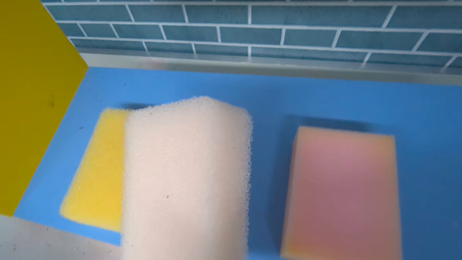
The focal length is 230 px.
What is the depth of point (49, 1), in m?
0.518
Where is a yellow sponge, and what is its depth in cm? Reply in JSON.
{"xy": [93, 198], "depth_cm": 21.3}
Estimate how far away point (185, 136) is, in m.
0.108
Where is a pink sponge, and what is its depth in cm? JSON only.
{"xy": [343, 234], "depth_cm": 16.3}
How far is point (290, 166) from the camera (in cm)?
21.3
